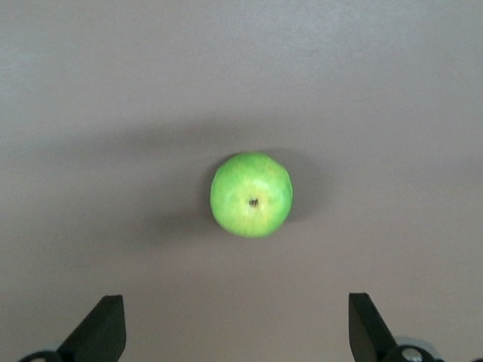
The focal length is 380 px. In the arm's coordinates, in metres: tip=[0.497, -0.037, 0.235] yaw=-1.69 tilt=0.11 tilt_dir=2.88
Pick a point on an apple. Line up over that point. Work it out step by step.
Apple: pixel (252, 186)
Where the gripper would land: (251, 185)
Error right in the image ≈ 0.000 m
Error up in the image ≈ -0.001 m
Image right, in the arm's axes = (cos(yaw), sin(yaw)) = (cos(-1.69), sin(-1.69)) = (-0.119, -0.993)
Image up, in the arm's axes = (-sin(yaw), cos(yaw)) = (0.993, -0.119)
Move = error right × image right + error up × image up = 0.000 × (-0.119, -0.993) + (-0.001) × (0.993, -0.119) = (-0.001, 0.000) m
New position = tip + move = (0.497, -0.037) + (-0.001, 0.000) = (0.496, -0.037) m
Distance to move = √((-0.001)² + 0.000²) = 0.001 m
Already lined up (within 0.02 m)? 0.001 < 0.02, so yes
